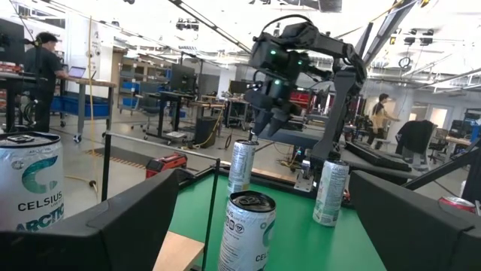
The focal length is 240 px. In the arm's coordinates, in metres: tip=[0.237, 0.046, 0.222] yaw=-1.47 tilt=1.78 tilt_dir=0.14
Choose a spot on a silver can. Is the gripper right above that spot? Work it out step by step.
Silver can: pixel (251, 206)
Where the gripper would land: below the image
Error right in the image ≈ 0.011 m
Error up in the image ≈ 0.146 m
Image right, in the arm's axes = (cos(yaw), sin(yaw)) = (cos(-1.47), sin(-1.47)) = (0.101, -0.995)
Image up, in the arm's axes = (-sin(yaw), cos(yaw)) = (0.995, 0.101)
Move = error right × image right + error up × image up = 0.011 × (0.101, -0.995) + 0.146 × (0.995, 0.101) = (0.146, 0.004) m
New position = tip + move = (0.237, 0.046) + (0.146, 0.004) = (0.383, 0.050) m
Distance to move = √(0.146² + 0.004²) = 0.146 m
Lined up (within 0.02 m)? 0.146 ≥ 0.02, so no
